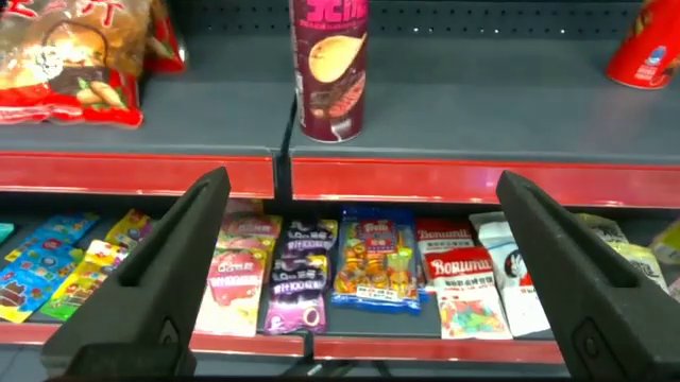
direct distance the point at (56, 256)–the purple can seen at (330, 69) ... 0.794 metres
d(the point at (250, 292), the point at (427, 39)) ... 0.534 metres
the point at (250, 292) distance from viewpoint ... 0.656 metres
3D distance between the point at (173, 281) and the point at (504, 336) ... 0.674 metres
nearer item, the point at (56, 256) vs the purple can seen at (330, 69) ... the purple can seen at (330, 69)
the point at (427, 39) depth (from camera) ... 0.526 metres
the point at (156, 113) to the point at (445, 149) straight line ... 0.307 metres
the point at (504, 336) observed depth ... 0.622 metres
